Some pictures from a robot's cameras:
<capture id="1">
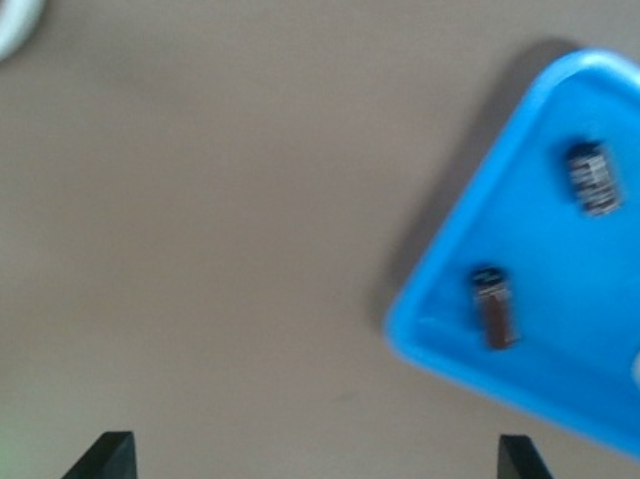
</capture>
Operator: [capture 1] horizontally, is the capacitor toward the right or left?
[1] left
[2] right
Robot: [2]
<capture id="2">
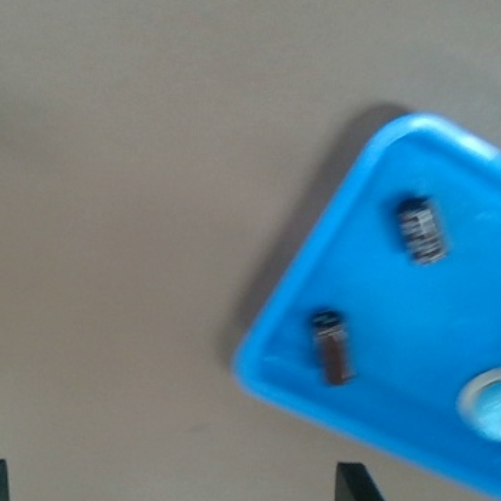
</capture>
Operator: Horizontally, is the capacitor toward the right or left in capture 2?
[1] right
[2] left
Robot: [1]
